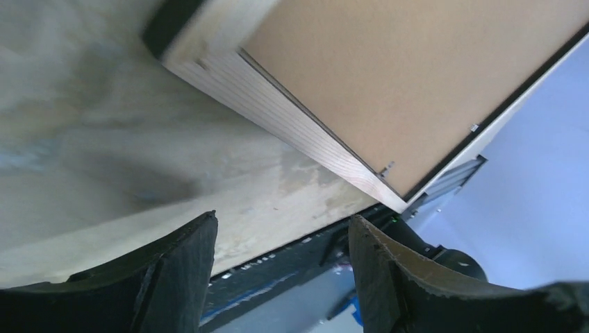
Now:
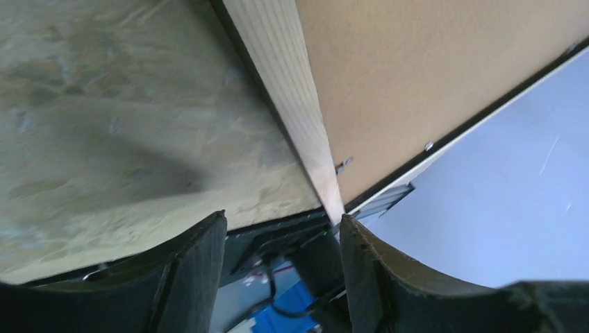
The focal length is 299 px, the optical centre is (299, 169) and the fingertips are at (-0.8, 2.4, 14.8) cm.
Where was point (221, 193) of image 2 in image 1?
[297, 209]
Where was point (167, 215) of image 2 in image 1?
[265, 231]
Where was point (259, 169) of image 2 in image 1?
[320, 187]
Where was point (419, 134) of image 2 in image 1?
[457, 124]
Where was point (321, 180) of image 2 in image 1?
[368, 186]
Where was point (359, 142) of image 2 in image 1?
[394, 150]
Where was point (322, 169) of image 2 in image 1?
[365, 180]
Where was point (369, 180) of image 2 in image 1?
[421, 171]
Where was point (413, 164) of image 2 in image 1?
[462, 147]
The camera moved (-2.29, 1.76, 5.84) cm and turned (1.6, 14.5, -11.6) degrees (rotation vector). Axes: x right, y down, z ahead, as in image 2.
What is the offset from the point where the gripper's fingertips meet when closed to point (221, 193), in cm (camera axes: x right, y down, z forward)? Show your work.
Same point in image 1: (297, 209)
Lens distortion: small
With the camera's turn undone = (297, 209) rotated by (-1.6, -14.5, 11.6) degrees = (210, 210)
Disparity in y = 210 − 193 = 17 px
Pixels from centre = 210 − 169 = 41 px
Depth = (focal length × move down − pixels from centre × move ahead) / disparity = (299 × 1.76 − 41 × 5.84) / 17 = (526.24 − 239.44) / 17 = 286.8 / 17 = 16.9 cm
Right of the camera = (x − centre x) × depth / focal length = (221 − 299) × 16.9 / 299 = -4.4 cm
Down from the camera = (y − centre y) × depth / focal length = (193 − 169) × 16.9 / 299 = 1.4 cm
From the fingertips = (right, down, depth) − fingertips = (-4.4, 1.4, 16.9) − (-0.8, 2.4, 14.8) = (-3.6, -1.0, 2.1) cm
Between the fingers? no
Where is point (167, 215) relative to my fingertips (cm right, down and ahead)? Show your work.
Same point in image 1: (265, 231)
Lens distortion: small, but the point shifts too little to triangulate reliably
Depth by eye ≈ 15.3 cm
Right of the camera = (x − centre x) × depth / focal length = (167 − 299) × 15.3 / 299 = -6.8 cm
Down from the camera = (y − centre y) × depth / focal length = (215 − 169) × 15.3 / 299 = 2.4 cm
From the fingertips = (right, down, depth) − fingertips = (-6.8, 2.4, 15.3) − (-0.8, 2.4, 14.8) = (-6.0, 0.0, 0.5) cm
Between the fingers? no
